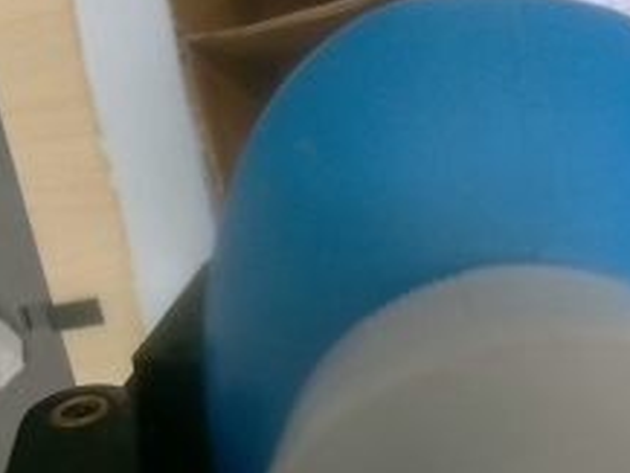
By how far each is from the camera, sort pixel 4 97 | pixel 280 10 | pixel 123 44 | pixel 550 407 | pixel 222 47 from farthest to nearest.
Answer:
pixel 4 97 > pixel 123 44 > pixel 280 10 > pixel 222 47 > pixel 550 407

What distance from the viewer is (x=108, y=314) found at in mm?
503

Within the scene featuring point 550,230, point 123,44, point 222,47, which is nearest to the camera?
point 550,230

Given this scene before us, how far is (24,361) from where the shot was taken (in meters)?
1.28

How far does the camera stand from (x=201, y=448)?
96 mm

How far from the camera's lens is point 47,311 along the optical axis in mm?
514

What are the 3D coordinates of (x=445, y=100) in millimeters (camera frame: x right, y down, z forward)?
(18, -18, 85)

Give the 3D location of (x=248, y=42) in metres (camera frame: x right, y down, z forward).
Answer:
(-0.028, -0.084, 0.281)

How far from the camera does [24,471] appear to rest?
0.08 meters

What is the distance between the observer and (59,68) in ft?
1.54

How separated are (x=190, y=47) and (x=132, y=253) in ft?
0.79

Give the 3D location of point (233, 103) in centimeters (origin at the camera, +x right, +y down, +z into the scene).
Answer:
(-3.9, -6.5, 31.9)

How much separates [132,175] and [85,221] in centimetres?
5.8

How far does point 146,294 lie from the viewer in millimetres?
479

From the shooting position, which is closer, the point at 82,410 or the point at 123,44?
the point at 82,410

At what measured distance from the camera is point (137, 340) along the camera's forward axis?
0.50 meters

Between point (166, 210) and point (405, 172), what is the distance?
39.9cm

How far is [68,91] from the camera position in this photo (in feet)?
1.55

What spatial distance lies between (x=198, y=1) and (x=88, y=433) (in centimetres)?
26.0

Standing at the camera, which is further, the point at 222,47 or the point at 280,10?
the point at 280,10

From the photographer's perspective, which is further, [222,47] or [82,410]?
[222,47]

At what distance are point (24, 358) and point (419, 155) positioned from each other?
53.40 inches
